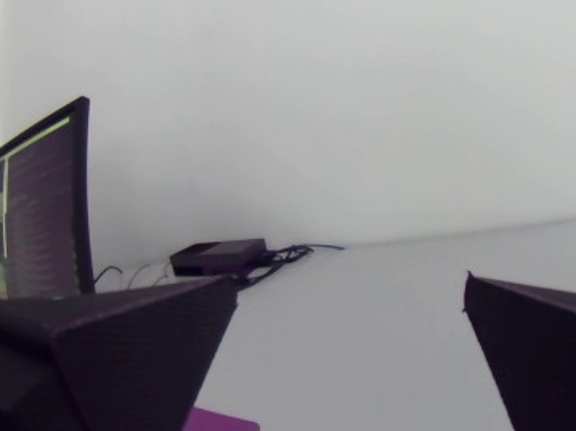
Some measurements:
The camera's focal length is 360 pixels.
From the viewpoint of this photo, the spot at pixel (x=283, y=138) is 85.6 cm away.
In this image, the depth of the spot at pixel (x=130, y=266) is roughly 115.0 cm.
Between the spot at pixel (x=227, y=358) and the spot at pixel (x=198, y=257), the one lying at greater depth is the spot at pixel (x=198, y=257).
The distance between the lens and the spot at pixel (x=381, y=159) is 76.5 cm.
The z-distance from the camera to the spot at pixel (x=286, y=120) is 84.0 cm.
